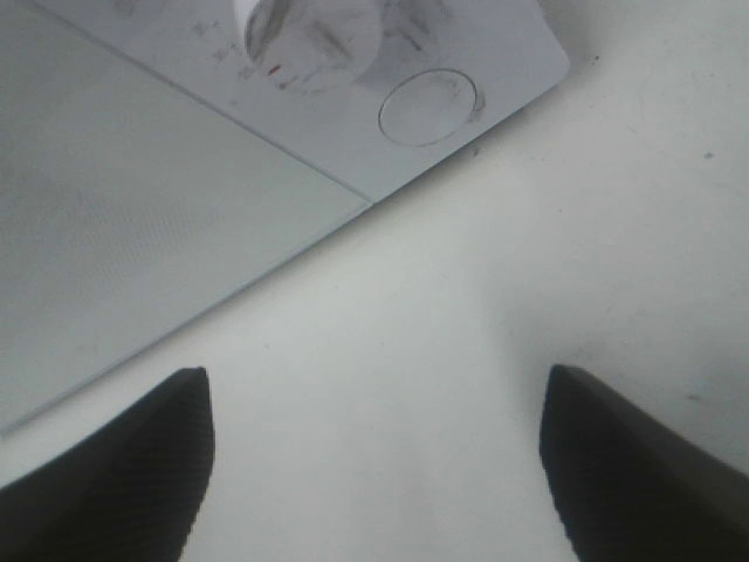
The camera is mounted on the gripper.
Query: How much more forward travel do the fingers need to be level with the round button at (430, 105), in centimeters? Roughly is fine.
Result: 11cm.
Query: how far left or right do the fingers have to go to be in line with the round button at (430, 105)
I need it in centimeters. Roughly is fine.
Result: 2cm right.
